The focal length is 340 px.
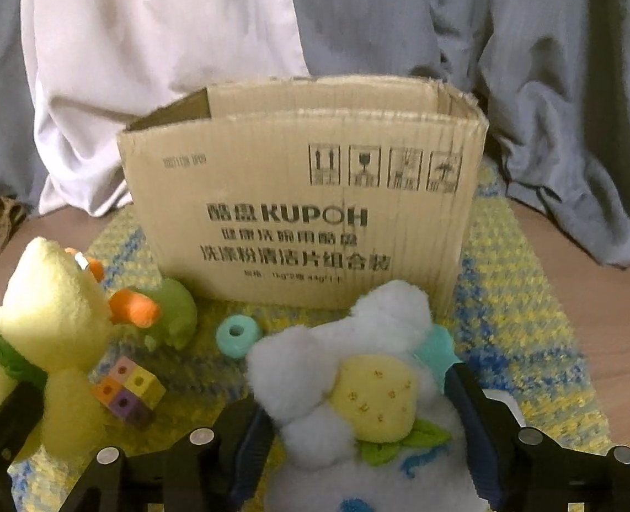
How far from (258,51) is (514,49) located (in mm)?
316

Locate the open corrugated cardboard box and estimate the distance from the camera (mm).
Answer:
[304, 212], 204 mm

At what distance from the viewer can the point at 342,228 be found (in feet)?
0.68

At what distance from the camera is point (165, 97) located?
43.0 centimetres

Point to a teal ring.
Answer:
(236, 332)

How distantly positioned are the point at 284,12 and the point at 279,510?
20.61 inches

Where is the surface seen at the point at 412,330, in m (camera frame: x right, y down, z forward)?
(0.030, 0.023, 0.100)

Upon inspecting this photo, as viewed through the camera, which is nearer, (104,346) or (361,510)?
(361,510)

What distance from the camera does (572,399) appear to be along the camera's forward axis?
0.17 m

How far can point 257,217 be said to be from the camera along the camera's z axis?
0.21 meters

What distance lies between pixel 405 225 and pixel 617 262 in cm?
27.5

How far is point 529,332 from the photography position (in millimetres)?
223

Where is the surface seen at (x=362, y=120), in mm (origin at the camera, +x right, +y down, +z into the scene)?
(22, -69, 161)

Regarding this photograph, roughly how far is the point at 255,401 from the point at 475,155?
0.508 ft

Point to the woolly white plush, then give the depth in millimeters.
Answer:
(359, 454), 78 millimeters

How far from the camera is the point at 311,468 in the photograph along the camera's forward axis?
0.254ft

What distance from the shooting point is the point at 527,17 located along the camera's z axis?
24.1 centimetres

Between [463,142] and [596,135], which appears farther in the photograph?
[596,135]

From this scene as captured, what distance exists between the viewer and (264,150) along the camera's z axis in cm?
18.3

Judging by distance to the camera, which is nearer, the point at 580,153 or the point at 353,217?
the point at 353,217

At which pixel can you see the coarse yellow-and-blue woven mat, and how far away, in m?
[519, 322], 0.232 m
